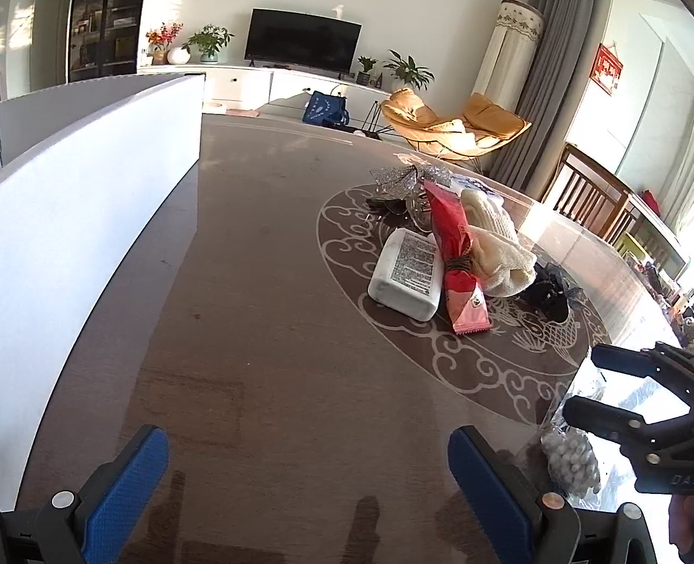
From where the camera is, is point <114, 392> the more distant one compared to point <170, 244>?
No.
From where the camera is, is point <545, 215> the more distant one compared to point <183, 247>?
Yes.
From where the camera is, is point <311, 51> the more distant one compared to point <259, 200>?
Yes.
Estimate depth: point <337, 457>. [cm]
11.9
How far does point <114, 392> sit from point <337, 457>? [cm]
9.8
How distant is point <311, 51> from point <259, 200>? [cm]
282.8
